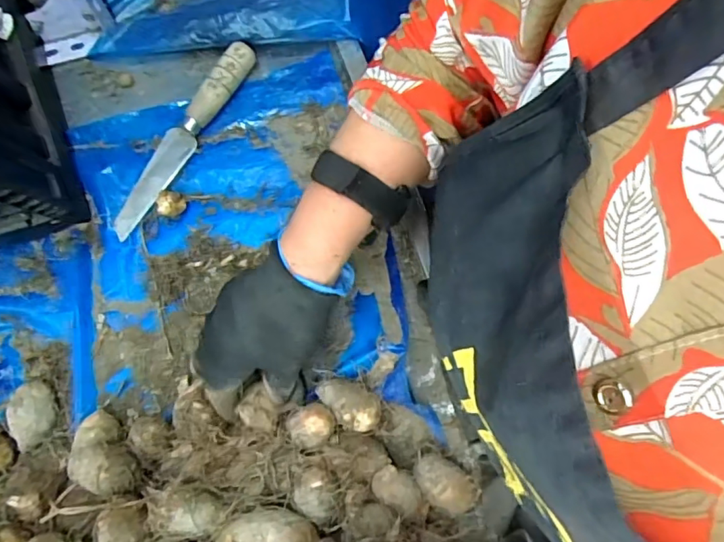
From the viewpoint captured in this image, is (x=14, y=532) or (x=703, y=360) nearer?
(x=703, y=360)

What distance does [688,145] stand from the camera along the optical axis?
0.15 meters

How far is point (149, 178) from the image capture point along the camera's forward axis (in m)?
0.48

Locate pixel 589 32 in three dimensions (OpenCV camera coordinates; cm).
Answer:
(7.7, -8.0, 17.7)

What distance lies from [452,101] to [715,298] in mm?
206

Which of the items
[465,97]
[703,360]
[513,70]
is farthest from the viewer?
[465,97]

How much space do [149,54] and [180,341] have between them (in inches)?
11.08

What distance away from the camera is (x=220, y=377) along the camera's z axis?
1.227 feet

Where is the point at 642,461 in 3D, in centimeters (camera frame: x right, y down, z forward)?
(9.4, 6.4, 17.6)

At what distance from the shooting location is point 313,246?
344 mm

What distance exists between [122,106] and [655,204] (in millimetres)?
491

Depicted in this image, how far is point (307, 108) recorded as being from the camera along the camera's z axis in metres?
0.49

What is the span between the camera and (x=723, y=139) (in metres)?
0.14

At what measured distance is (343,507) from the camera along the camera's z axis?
0.38m

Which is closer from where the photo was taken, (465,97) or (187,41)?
(465,97)

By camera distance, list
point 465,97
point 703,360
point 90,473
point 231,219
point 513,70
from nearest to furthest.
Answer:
point 703,360 < point 513,70 < point 465,97 < point 90,473 < point 231,219

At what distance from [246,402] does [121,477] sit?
0.10 metres

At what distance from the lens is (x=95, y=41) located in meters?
0.53

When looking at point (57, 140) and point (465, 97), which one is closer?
point (465, 97)

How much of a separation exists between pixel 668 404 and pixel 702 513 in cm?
3.4

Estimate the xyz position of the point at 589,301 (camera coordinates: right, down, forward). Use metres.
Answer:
(0.079, 0.011, 0.182)

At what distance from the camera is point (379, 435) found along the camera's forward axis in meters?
0.41
